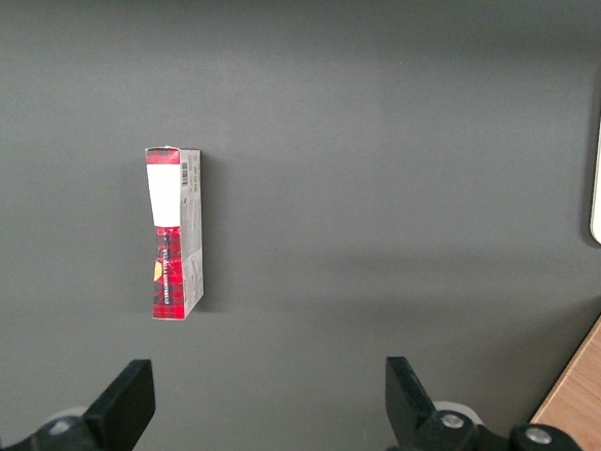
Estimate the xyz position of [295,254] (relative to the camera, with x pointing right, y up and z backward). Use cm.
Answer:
(-0.7, -4.0, -55.2)

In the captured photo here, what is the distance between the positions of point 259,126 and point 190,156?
0.10 metres

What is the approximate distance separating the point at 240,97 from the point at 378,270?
297mm

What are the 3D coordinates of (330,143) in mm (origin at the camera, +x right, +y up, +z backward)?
(39, 108, -526)

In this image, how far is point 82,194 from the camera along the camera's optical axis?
531mm

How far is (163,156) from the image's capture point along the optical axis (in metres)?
0.44

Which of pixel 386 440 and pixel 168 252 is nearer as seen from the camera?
pixel 168 252

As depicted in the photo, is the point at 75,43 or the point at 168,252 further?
the point at 75,43

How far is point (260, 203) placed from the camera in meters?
0.54

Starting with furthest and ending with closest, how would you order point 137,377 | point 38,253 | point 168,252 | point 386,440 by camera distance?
point 386,440, point 38,253, point 168,252, point 137,377

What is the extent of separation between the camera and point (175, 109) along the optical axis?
0.52 m

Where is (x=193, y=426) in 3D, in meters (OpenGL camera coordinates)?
(-0.162, -0.306, -0.594)

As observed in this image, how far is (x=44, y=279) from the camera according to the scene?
1.802 feet

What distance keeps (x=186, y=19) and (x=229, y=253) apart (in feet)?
1.00

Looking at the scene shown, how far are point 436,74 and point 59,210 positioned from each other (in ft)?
1.74

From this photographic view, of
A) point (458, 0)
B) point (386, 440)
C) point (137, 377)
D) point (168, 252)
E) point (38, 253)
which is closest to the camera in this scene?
point (137, 377)

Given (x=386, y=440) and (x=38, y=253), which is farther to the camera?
(x=386, y=440)

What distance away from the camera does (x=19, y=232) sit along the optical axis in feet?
1.77

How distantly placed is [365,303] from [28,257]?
1.559 ft

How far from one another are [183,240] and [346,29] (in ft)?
1.08

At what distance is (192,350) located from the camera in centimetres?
57.3

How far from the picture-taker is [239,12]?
19.65 inches

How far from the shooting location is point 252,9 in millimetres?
499
